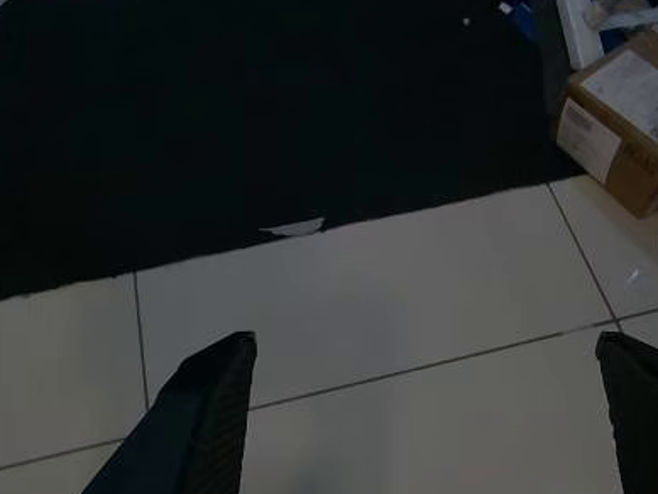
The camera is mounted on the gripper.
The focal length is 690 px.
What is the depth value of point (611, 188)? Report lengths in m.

around 0.899 metres

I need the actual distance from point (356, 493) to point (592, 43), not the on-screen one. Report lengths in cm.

around 68.3 centimetres

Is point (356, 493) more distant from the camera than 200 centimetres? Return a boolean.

false

